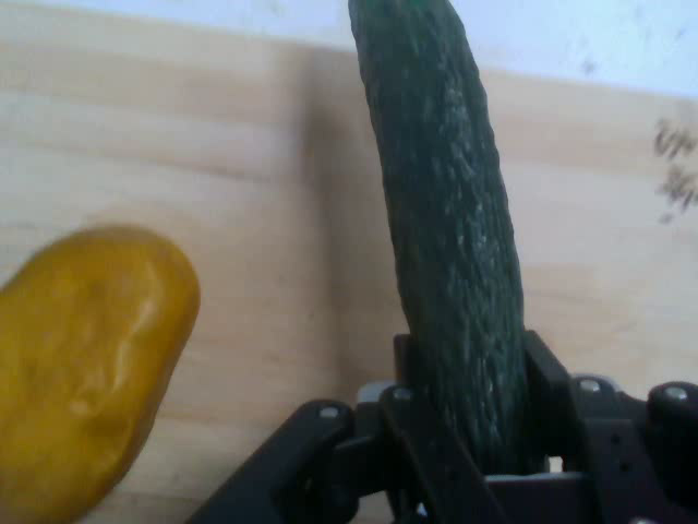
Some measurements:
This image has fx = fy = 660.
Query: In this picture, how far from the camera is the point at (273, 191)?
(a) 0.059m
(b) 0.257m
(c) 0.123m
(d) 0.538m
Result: (b)
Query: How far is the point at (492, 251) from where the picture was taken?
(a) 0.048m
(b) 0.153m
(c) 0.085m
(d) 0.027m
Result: (b)
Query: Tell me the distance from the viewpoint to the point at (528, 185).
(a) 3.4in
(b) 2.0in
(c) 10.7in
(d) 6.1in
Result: (c)
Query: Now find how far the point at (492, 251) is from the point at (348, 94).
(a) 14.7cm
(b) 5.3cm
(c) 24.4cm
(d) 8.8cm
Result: (a)
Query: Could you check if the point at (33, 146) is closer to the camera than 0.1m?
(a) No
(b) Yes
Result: (a)
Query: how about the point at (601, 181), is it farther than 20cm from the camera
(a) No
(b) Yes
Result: (b)
